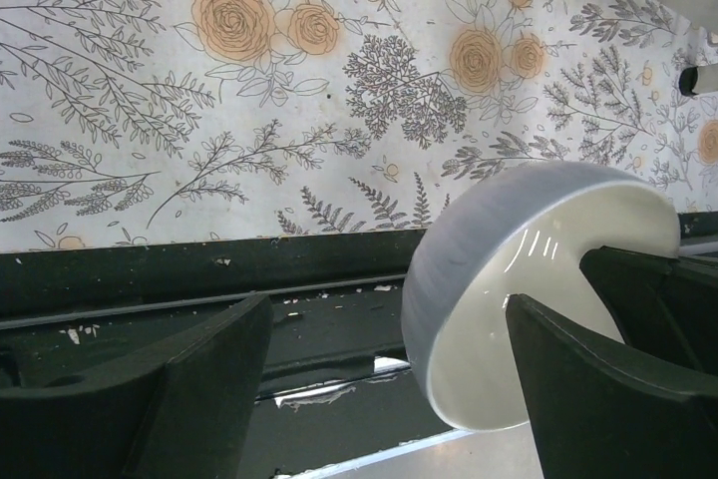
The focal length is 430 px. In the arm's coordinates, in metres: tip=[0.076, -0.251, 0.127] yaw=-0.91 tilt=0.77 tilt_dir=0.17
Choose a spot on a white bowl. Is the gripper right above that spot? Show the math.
White bowl: at (465, 256)
Spot straight below the gripper: (311, 236)
Gap right in the image ≈ 0.016 m
Gap up in the image ≈ 0.018 m (measured parallel to the ground, though from here the point appears below the landing spot)
Image right, in the arm's axes = (cos(yaw), sin(yaw)) = (cos(-0.91), sin(-0.91)) = (0.614, -0.790)
Image up, in the arm's axes = (-sin(yaw), cos(yaw)) = (0.790, 0.614)
Move = gap right × image right + gap up × image up = 0.016 × (0.614, -0.790) + 0.018 × (0.790, 0.614) = (0.024, -0.002) m
New position = tip + move = (0.076, -0.251) + (0.024, -0.002) = (0.100, -0.253) m
Distance to move = √(0.024² + (-0.002)²) = 0.024 m
Lined up (within 0.02 m)? 0.024 ≥ 0.02, so no
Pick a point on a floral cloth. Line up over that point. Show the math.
Floral cloth: at (194, 120)
Spot straight below the gripper: (311, 236)
Gap right in the image ≈ -0.058 m
Gap up in the image ≈ 0.065 m
Image right, in the arm's axes = (cos(yaw), sin(yaw)) = (cos(-0.91), sin(-0.91)) = (0.614, -0.790)
Image up, in the arm's axes = (-sin(yaw), cos(yaw)) = (0.790, 0.614)
Move = gap right × image right + gap up × image up = -0.058 × (0.614, -0.790) + 0.065 × (0.790, 0.614) = (0.016, 0.086) m
New position = tip + move = (0.076, -0.251) + (0.016, 0.086) = (0.092, -0.165) m
Distance to move = √(0.016² + 0.086²) = 0.087 m
Lined up before the move (within 0.02 m)? 0.087 ≥ 0.02, so no
